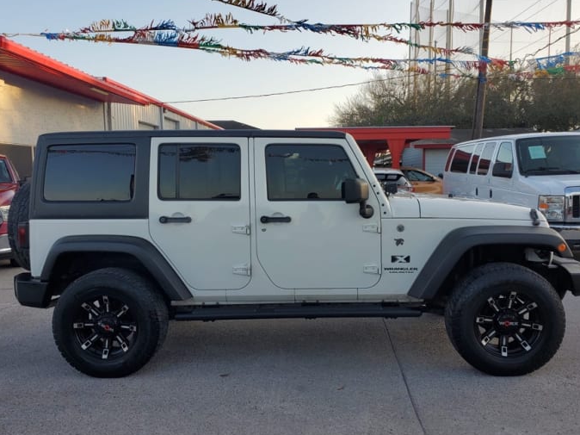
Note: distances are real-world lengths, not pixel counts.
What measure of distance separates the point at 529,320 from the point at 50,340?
435 cm

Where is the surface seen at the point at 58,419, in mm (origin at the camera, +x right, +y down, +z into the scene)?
(-1530, 1334, 3106)

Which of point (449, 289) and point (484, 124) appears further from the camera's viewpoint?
point (484, 124)

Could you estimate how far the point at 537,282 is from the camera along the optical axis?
3.49m

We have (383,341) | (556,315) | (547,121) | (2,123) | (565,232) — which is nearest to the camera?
(556,315)

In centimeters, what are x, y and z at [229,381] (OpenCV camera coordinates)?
(-47, 127, 363)

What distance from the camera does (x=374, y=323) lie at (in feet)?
16.1

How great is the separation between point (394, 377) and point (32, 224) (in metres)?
3.11

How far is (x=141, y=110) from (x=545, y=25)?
17280 millimetres

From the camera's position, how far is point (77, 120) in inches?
629

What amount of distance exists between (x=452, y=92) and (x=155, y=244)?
28.5 m

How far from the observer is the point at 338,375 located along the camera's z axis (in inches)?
145

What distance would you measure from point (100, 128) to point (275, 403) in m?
16.5

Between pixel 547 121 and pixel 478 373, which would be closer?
pixel 478 373

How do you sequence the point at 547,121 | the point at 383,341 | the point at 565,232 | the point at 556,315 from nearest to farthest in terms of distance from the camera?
the point at 556,315 → the point at 383,341 → the point at 565,232 → the point at 547,121

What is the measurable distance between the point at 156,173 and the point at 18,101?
11.8m

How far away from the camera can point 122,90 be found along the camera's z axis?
16267mm

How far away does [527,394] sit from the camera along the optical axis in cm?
327

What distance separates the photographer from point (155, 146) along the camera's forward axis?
3746 mm

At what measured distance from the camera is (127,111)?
64.3 ft

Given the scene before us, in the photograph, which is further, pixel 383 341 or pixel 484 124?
pixel 484 124

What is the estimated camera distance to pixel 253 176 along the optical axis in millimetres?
3702

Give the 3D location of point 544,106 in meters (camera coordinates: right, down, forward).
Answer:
(15.20, -6.63, 27.03)
